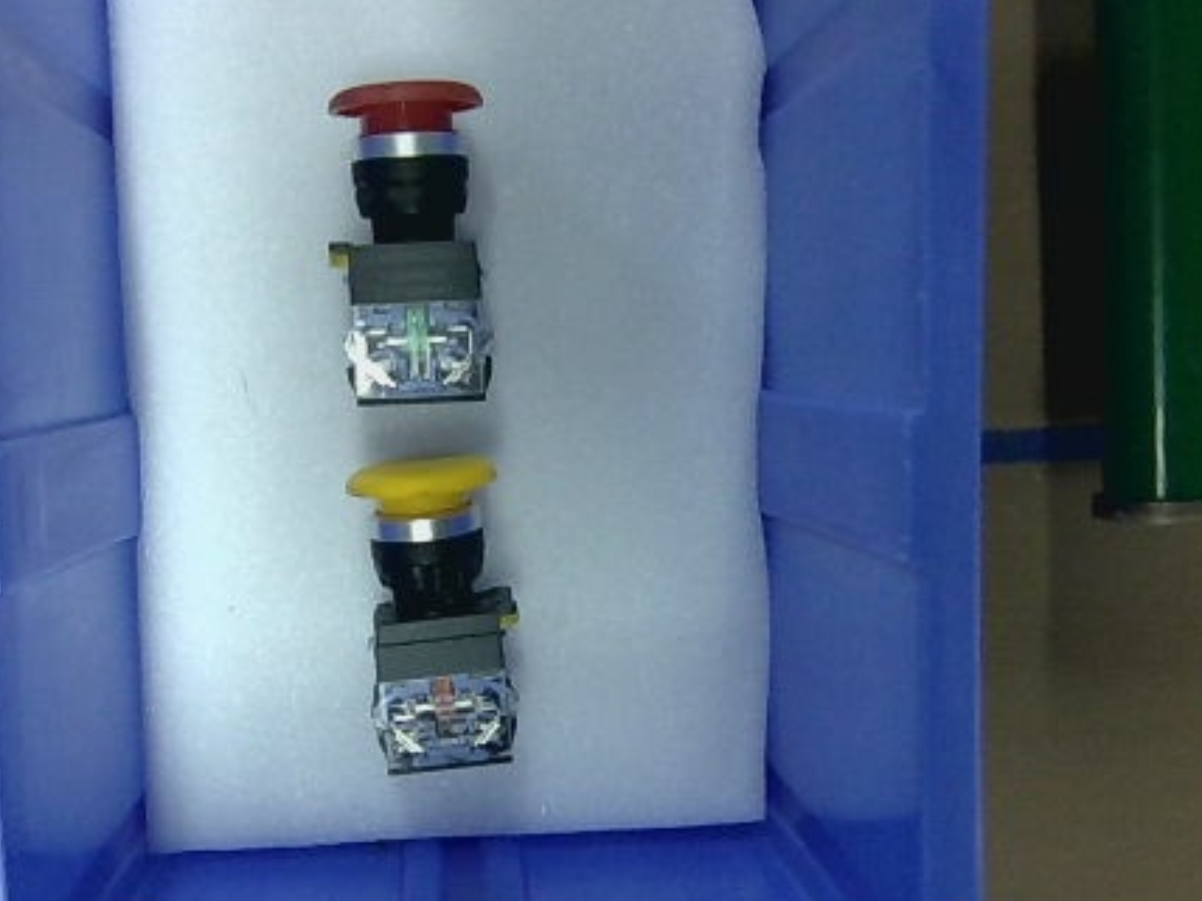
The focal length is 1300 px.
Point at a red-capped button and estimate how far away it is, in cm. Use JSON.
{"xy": [388, 105], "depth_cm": 31.1}
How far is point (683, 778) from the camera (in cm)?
36.1
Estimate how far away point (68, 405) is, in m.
0.303
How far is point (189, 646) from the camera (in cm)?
35.8
